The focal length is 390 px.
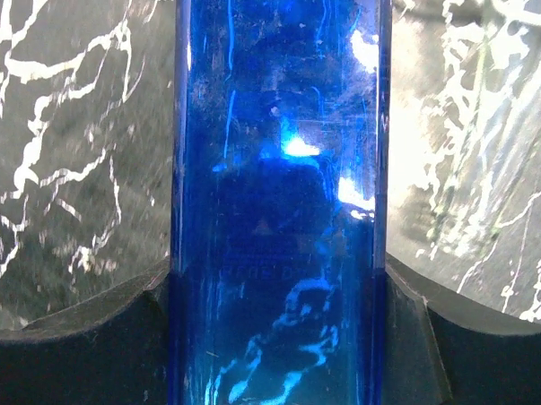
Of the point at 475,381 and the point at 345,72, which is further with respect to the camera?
the point at 345,72

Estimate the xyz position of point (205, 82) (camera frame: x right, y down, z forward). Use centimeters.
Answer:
(-1.7, -3.2, 10.4)

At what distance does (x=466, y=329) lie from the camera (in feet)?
0.210

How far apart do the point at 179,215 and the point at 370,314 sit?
5.8 centimetres

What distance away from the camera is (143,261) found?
0.741 feet

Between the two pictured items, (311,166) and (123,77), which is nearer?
(311,166)

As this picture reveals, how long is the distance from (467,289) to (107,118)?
0.743 feet

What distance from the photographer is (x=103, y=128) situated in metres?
0.220

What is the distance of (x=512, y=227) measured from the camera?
21.4cm

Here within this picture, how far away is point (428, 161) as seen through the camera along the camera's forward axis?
0.699 ft

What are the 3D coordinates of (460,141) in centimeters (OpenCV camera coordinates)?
(10.6, -3.4, 21.1)

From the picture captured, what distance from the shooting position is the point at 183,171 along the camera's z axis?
105 mm

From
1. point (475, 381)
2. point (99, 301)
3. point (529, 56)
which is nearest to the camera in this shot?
point (475, 381)

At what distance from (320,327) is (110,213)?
162 millimetres

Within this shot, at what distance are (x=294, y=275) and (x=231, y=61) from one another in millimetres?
59

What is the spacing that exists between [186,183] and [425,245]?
161mm

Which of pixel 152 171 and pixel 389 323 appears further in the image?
pixel 152 171

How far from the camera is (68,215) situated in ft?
0.739

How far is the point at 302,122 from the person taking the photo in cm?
10.3

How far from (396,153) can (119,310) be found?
0.173 meters

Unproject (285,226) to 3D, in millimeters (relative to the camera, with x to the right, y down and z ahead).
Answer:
(4, 6, 103)

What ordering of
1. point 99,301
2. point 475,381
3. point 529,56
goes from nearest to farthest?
point 475,381 < point 99,301 < point 529,56

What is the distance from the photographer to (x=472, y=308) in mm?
82
